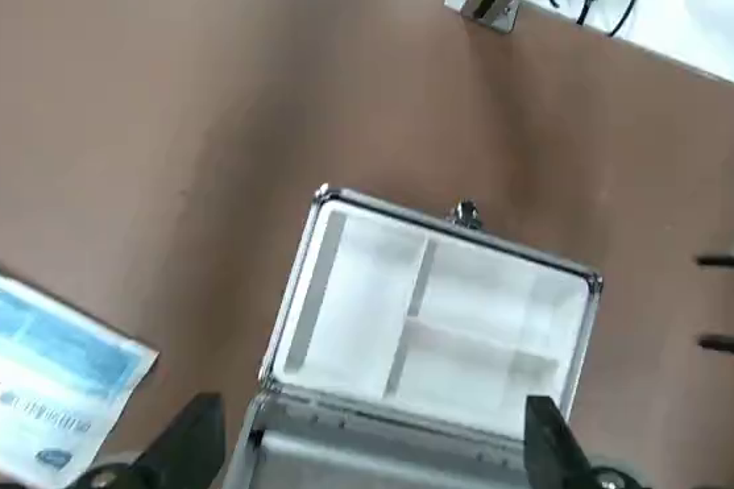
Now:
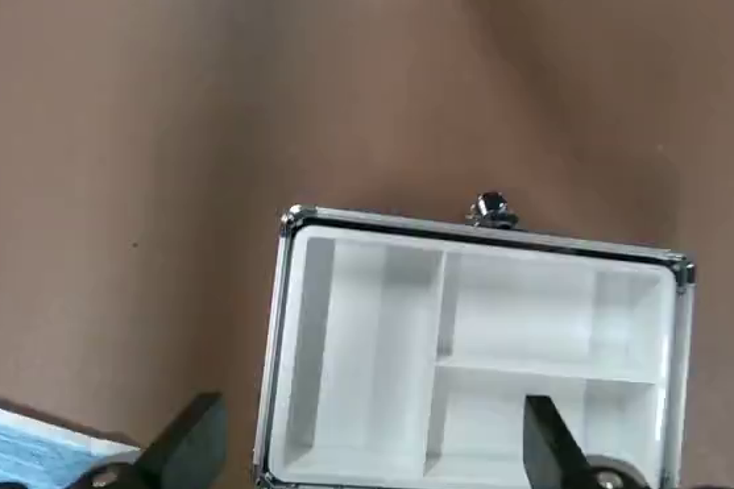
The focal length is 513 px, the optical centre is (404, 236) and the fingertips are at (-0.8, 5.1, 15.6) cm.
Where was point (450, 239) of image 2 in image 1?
[432, 229]
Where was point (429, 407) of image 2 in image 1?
[394, 351]
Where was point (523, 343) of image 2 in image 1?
[472, 318]
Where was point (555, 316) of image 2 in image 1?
[499, 302]
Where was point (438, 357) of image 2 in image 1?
[407, 316]
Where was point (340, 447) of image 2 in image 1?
[325, 367]
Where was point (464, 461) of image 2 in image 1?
[413, 395]
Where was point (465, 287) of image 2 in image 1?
[437, 268]
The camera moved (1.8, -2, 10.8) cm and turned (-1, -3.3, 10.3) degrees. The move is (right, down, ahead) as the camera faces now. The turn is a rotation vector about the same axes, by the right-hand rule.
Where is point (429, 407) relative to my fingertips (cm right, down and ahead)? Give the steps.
Same point in image 1: (394, 351)
Lens distortion: small
Corrected for the turn = (394, 351) rotated by (1, 3.3, -10.3) degrees = (443, 339)
Disparity in y = 339 - 407 = -68 px
Pixels from centre = 339 - 236 = 103 px
Depth = (focal length · move down - pixels from centre · move ahead) / disparity = (513 · (-2) - 103 · 10.8) / (-68) = (-1026 - 1112.4) / (-68) = -2138.4 / (-68) = 31.4 cm
Right of the camera = (x - centre x) · depth / focal length = (429 - 404) · 31.4 / 513 = 1.5 cm
Down from the camera = (y - centre y) · depth / focal length = (407 - 236) · 31.4 / 513 = 10.5 cm
Offset = (right, down, depth) - fingertips = (1.5, 10.5, 31.4) - (-0.8, 5.1, 15.6) = (2.3, 5.4, 15.8) cm
Between the fingers? no
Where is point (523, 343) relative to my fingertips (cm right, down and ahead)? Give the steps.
Same point in image 1: (472, 318)
Lens distortion: small
Corrected for the turn = (472, 318) rotated by (1, 3.3, -10.3) degrees = (515, 293)
Disparity in y = 293 - 343 = -50 px
Pixels from centre = 293 - 236 = 57 px
Depth = (focal length · move down - pixels from centre · move ahead) / disparity = (513 · (-2) - 57 · 10.8) / (-50) = (-1026 - 615.6) / (-50) = -1641.6 / (-50) = 32.8 cm
Right of the camera = (x - centre x) · depth / focal length = (523 - 404) · 32.8 / 513 = 7.6 cm
Down from the camera = (y - centre y) · depth / focal length = (343 - 236) · 32.8 / 513 = 6.8 cm
Offset = (right, down, depth) - fingertips = (7.6, 6.8, 32.8) - (-0.8, 5.1, 15.6) = (8.4, 1.7, 17.2) cm
Between the fingers? no
